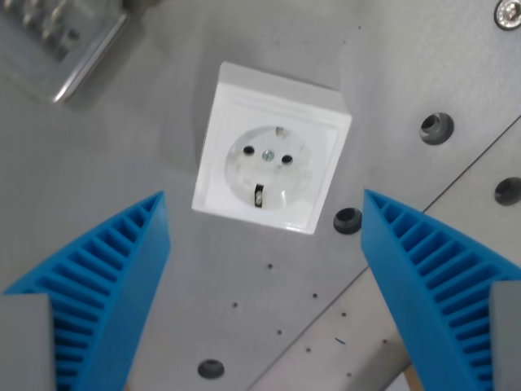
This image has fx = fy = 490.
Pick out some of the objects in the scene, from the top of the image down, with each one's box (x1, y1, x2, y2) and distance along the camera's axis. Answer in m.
silver metal screw: [22, 12, 36, 28], 0.224 m
silver metal screw: [42, 29, 52, 41], 0.226 m
white power socket: [192, 63, 352, 234], 0.235 m
silver metal screw: [262, 150, 274, 162], 0.237 m

